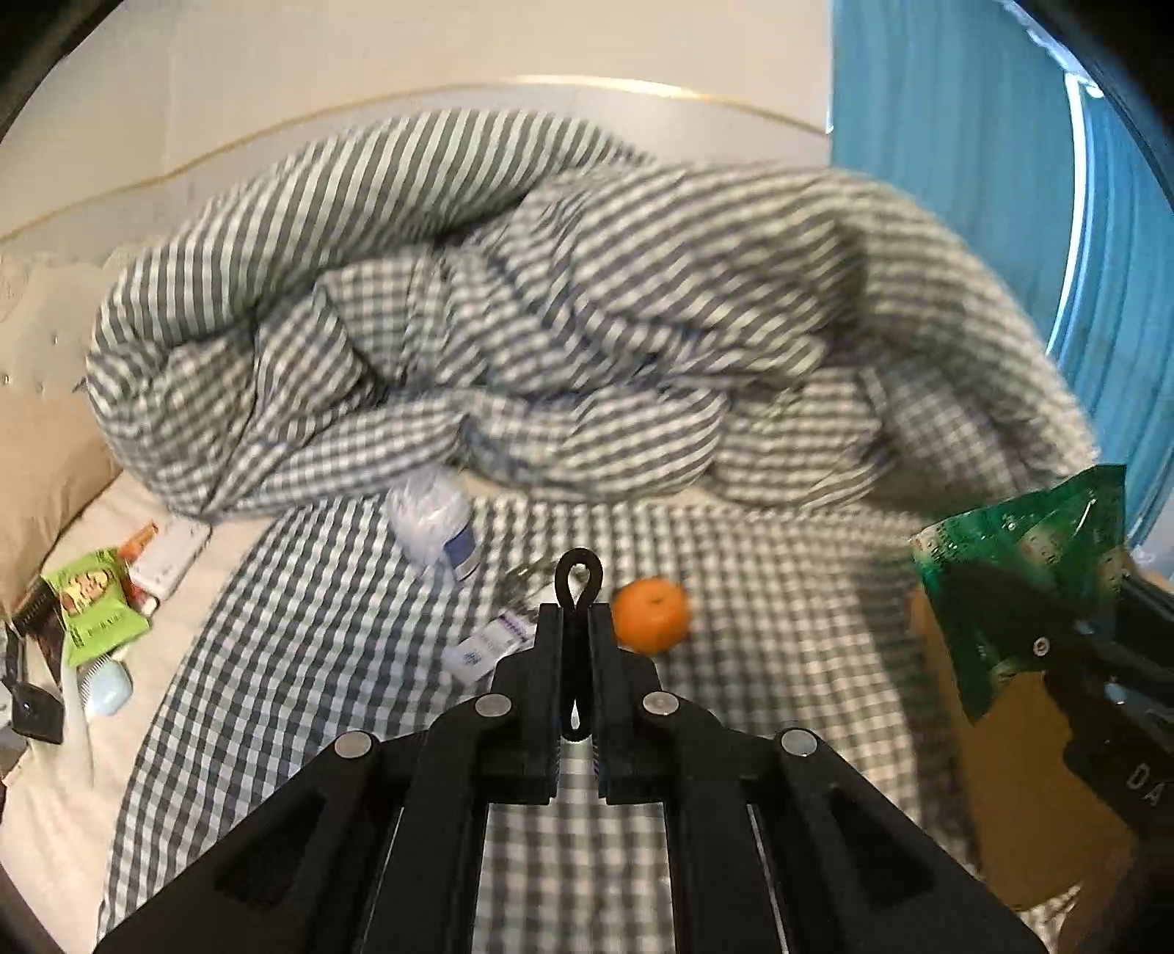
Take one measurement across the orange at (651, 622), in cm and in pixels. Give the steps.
Physical span ~ 5.4 cm
Opposite edges: (646, 578), (655, 652)
Span in pixels = sqrt((655 - 646)**2 + (652 - 578)**2) = 75 px
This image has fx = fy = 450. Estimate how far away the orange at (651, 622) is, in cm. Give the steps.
Depth = focal length * physical span / span in pixels = 450 * 5.4 / 75 = 32.4 cm
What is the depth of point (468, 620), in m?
0.334
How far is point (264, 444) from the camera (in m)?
0.373
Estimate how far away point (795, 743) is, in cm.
6.4
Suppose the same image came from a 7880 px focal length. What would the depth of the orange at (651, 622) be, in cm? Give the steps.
Depth = focal length * physical span / span in pixels = 7880 * 5.4 / 75 = 567.4 cm
